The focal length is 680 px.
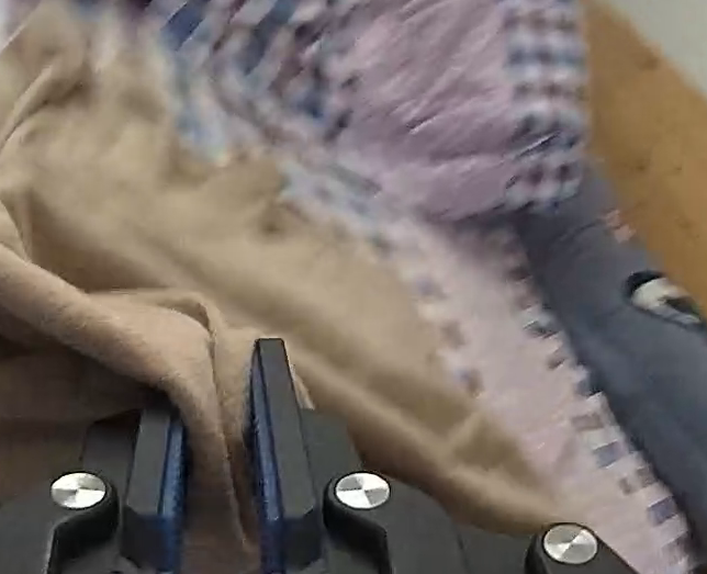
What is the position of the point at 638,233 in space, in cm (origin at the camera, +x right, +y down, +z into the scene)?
(52.6, -8.0, 116.3)

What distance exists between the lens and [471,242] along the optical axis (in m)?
0.850

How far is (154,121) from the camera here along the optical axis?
0.375m

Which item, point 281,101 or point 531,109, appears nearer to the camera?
point 281,101

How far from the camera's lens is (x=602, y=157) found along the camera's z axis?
48.68 inches

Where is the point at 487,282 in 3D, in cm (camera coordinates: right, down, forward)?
(15.9, -0.2, 79.0)

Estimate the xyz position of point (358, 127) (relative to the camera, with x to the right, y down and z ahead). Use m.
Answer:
(0.007, -0.173, 0.728)

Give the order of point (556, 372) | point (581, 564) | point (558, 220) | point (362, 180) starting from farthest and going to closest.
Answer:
point (558, 220) > point (556, 372) > point (362, 180) > point (581, 564)

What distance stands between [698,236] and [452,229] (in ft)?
1.877

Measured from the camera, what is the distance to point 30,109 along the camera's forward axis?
0.989 feet

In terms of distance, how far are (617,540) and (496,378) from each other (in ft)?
0.634

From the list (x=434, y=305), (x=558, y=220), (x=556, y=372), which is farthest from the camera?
(x=558, y=220)

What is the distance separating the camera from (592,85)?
127.7 cm

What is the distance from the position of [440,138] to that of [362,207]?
0.627ft

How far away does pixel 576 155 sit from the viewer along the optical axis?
877 mm

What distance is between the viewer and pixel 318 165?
0.635 m

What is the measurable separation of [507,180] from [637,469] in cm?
38.7

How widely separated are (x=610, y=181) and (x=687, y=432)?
599 mm

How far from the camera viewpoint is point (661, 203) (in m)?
1.145

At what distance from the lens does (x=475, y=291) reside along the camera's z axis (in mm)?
721

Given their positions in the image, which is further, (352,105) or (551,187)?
(551,187)

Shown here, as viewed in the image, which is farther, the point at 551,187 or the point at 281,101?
the point at 551,187
